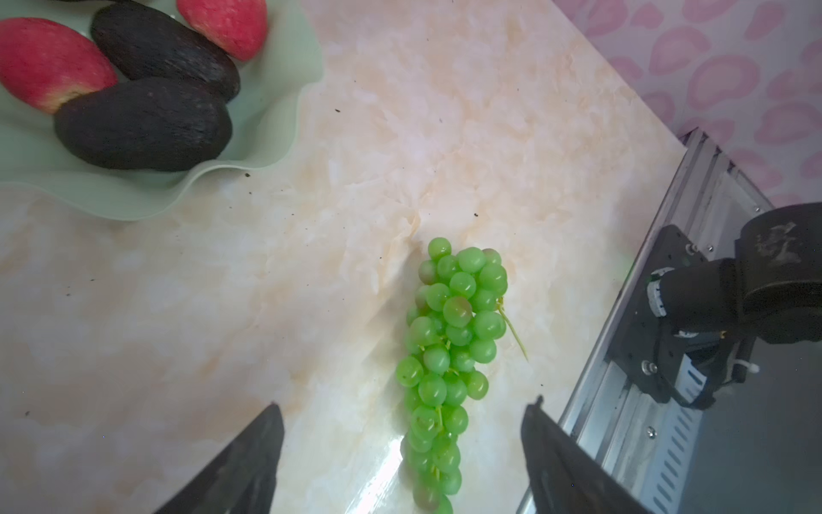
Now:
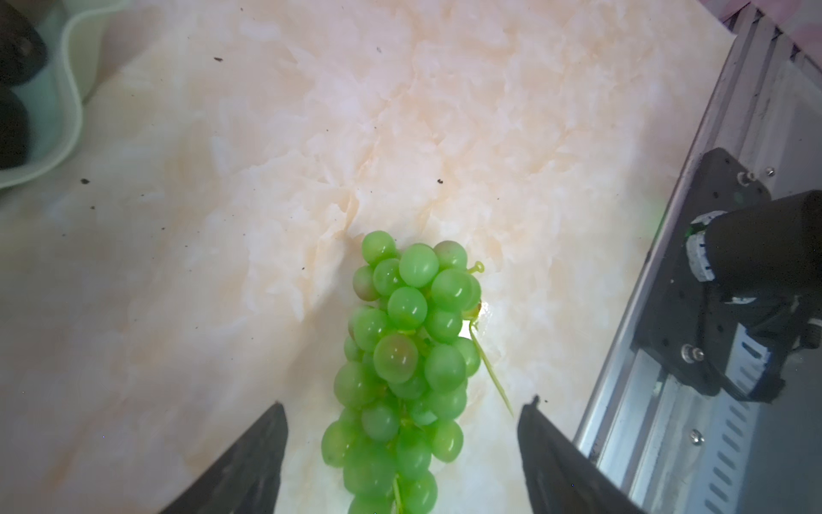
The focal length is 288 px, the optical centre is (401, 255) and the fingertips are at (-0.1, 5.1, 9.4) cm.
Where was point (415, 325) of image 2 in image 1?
[468, 296]
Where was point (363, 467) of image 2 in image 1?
[424, 387]
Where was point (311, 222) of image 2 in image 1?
[388, 227]
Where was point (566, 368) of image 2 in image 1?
[557, 364]
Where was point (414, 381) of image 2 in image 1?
[465, 331]
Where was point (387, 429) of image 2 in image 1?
[441, 366]
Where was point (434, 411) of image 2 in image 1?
[474, 358]
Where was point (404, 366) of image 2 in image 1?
[462, 318]
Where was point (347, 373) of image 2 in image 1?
[420, 322]
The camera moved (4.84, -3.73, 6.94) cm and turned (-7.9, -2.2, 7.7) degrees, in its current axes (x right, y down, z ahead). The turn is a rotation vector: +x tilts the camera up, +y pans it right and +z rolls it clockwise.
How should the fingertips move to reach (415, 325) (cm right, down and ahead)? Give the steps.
Same point in image 1: (468, 296)
Lens distortion: small
Corrected for the turn = (468, 296) rotated by (7.9, 2.2, -7.7) degrees = (481, 246)
Parallax in y = 246 − 325 = -79 px
Pixels from centre = 246 − 255 = -9 px
Depth = (focal length × move down − pixels from centre × move ahead) / parallax = (288 × (-3.73) − (-9) × 6.94) / (-79) = (-1074.24 − (-62.46)) / (-79) = -1011.78 / (-79) = 12.8 cm
Right of the camera ≈ 0.6 cm
Down from the camera ≈ 2.9 cm
Offset = (right, down, depth) − fingertips = (0.6, 2.9, 12.8) − (-0.1, 5.1, 9.4) = (0.7, -2.2, 3.4) cm
Between the fingers? no
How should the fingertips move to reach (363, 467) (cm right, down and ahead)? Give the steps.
Same point in image 1: (424, 387)
Lens distortion: small
Corrected for the turn = (424, 387) rotated by (7.9, 2.2, -7.7) degrees = (448, 337)
Parallax in y = 337 − 467 = -130 px
Pixels from centre = 337 − 255 = 82 px
Depth = (focal length × move down − pixels from centre × move ahead) / parallax = (288 × (-3.73) − 82 × 6.94) / (-130) = (-1074.24 − 569.08) / (-130) = -1643.32 / (-130) = 12.6 cm
Right of the camera ≈ -1.7 cm
Down from the camera ≈ 8.7 cm
Offset = (right, down, depth) − fingertips = (-1.7, 8.7, 12.6) − (-0.1, 5.1, 9.4) = (-1.6, 3.6, 3.2) cm
Between the fingers? no
